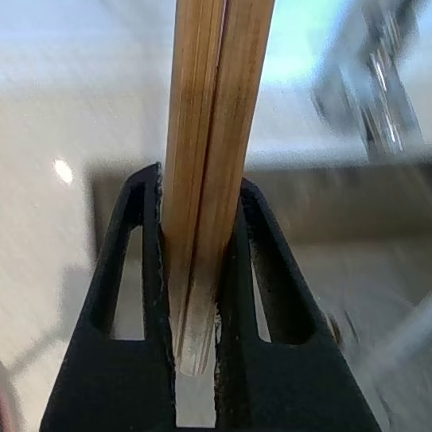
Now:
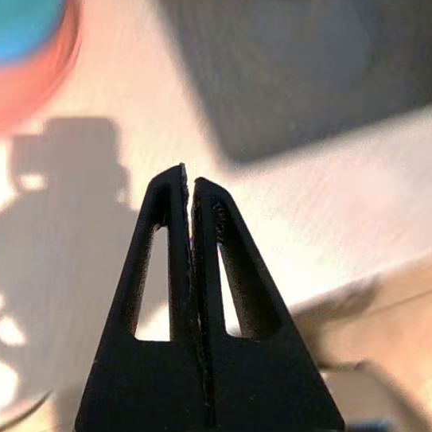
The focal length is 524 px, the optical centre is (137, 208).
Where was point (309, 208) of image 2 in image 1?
out of view
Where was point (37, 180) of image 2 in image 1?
out of view
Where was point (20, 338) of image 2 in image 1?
out of view
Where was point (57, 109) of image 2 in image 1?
out of view
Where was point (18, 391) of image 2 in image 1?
out of view
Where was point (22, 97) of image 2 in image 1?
out of view
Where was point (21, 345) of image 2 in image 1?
out of view
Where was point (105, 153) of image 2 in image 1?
out of view
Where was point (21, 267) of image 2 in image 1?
out of view
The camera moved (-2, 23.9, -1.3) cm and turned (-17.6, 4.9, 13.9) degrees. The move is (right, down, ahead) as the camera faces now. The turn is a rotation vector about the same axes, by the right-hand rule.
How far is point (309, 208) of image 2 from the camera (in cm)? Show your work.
In image 1: out of view, so can't triangulate
Depth ≈ 36.6 cm
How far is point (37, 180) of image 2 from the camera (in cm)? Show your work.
In image 1: out of view, so can't triangulate
Depth ≈ 35.6 cm
